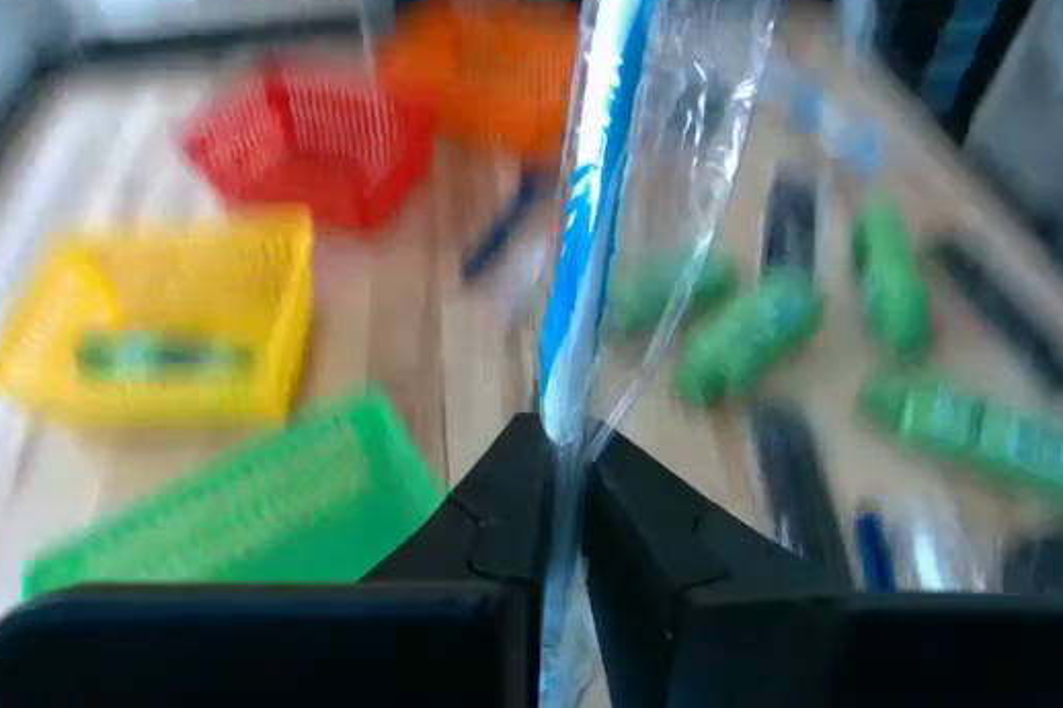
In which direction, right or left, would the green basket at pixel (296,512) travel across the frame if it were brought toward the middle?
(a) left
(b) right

b

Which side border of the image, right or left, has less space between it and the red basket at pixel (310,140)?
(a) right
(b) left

b

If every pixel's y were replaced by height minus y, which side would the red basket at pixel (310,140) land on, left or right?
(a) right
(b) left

b

